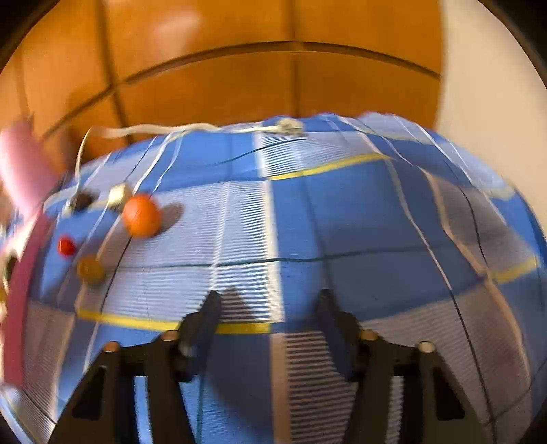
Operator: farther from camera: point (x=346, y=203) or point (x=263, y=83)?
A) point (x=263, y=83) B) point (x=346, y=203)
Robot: A
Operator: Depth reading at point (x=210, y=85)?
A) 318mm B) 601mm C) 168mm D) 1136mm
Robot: A
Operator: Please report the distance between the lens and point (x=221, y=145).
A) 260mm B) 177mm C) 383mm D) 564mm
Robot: A
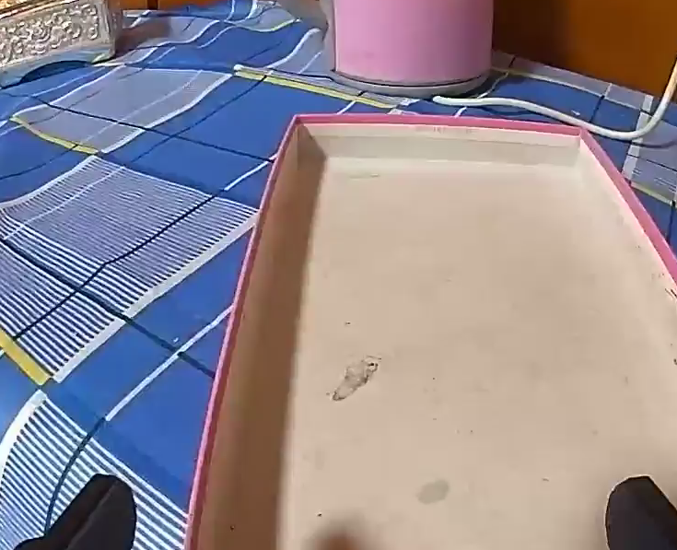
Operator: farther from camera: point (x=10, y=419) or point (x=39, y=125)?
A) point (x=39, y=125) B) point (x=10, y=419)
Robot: A
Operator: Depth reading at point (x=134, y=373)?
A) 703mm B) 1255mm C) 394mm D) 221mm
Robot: D
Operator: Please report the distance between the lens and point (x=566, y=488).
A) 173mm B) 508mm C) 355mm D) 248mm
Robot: A
